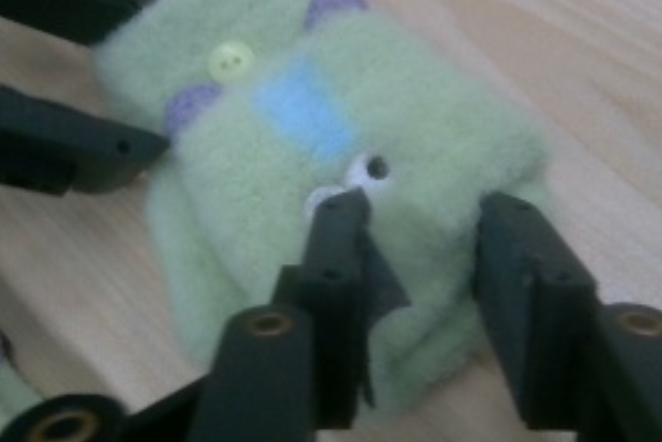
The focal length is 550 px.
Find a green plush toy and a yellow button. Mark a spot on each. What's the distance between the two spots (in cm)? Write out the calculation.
Green plush toy: pixel (308, 106), depth ≈ 11.7 cm
Yellow button: pixel (231, 61), depth ≈ 12.8 cm
Difference across the image ≈ 2.3 cm
Depth difference = 12.8 - 11.7 = 1.1 cm
Total distance = √(difference across the image² + depth difference²) = √(2.3² + 1.1²) = 2.5 cm
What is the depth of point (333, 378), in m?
0.069
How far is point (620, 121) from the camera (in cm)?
12.7
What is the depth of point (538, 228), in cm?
8.0
